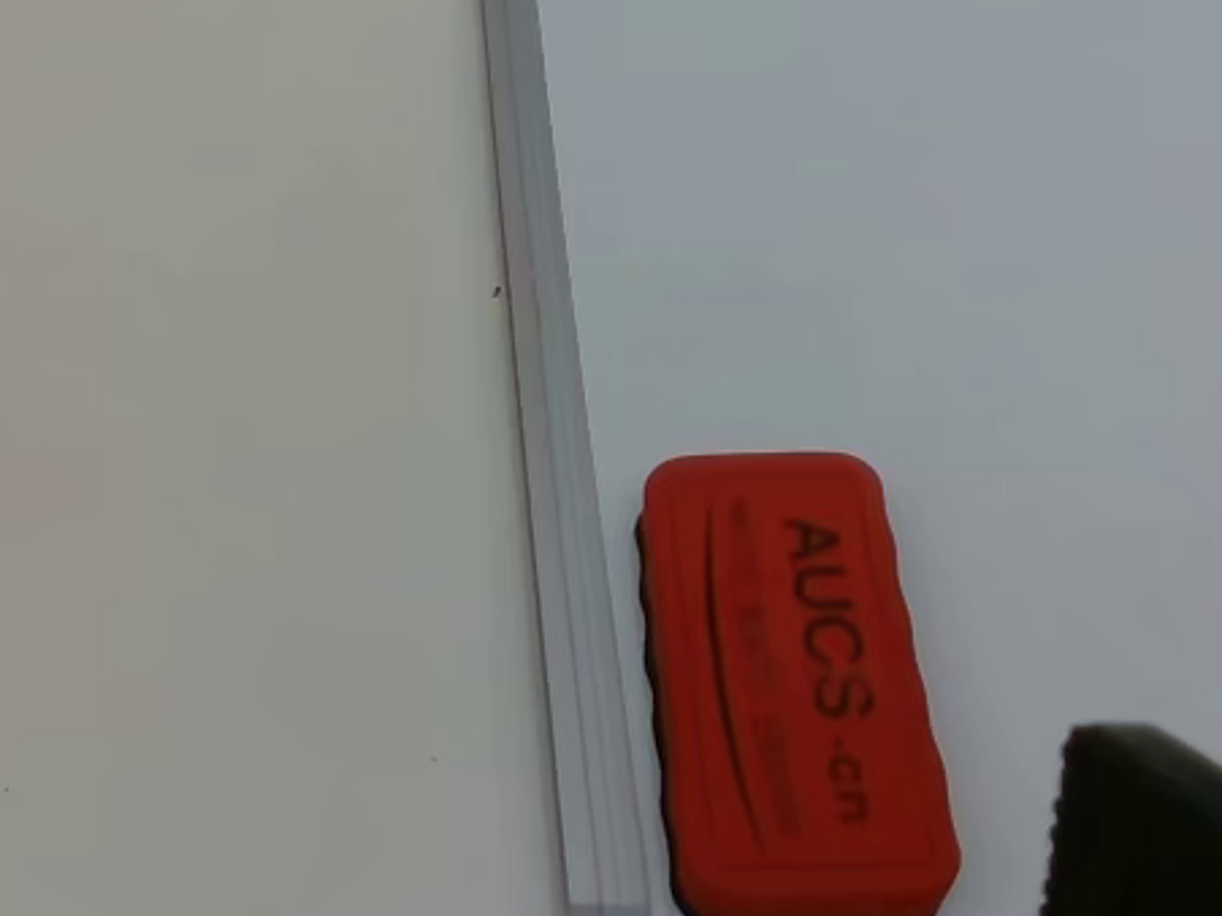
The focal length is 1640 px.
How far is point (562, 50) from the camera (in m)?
0.508
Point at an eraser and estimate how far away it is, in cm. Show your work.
Location: (795, 689)
Edges: (654, 707), (923, 680)
Apparent size = √((923 − 654)² + (707 − 680)²) = 270 px
True size ≈ 5.7 cm
Distance from the camera = focal length × true size / apparent size = 1640 × 5.7 / 270 = 34.6 cm
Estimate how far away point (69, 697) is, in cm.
37.1
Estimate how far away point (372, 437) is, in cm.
41.6
